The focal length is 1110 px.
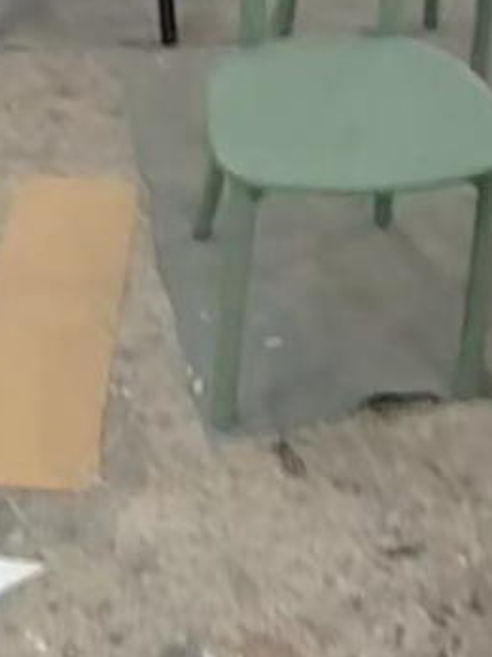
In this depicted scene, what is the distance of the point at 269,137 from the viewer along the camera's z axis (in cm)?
163.7

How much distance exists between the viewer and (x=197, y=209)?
7.020ft

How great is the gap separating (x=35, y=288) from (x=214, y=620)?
775 millimetres

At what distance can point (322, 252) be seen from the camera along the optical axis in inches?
81.63

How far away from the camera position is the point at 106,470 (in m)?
1.77

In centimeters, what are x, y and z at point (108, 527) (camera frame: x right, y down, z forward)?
(-21.0, 30.4, 168.4)

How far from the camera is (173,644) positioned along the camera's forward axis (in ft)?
5.11

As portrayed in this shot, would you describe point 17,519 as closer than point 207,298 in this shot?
Yes

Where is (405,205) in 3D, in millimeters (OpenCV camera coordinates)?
(336, -256, 2380)

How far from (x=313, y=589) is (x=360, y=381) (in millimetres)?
427

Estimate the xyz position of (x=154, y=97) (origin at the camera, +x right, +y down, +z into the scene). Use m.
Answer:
(-0.195, -0.485, 2.414)

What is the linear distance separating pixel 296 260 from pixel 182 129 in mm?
463

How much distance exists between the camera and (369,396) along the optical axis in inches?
74.45

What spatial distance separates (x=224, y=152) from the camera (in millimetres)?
1628

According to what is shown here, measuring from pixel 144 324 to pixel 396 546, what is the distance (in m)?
0.60

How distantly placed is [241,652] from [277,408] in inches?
18.58

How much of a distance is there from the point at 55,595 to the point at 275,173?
2.263ft

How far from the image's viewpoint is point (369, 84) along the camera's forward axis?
5.486 feet

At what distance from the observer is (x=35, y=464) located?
177.9cm

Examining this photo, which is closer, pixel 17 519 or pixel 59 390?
pixel 17 519
